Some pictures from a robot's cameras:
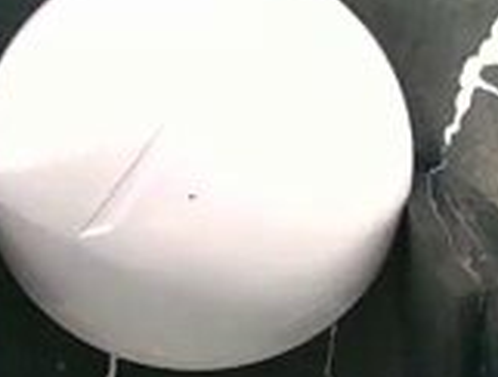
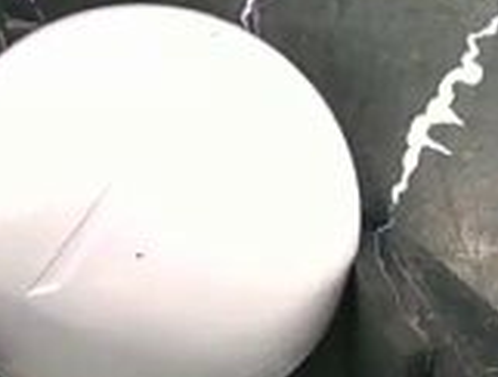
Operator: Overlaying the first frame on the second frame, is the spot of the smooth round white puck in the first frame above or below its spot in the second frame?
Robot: above
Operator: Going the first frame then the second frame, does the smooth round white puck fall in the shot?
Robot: yes
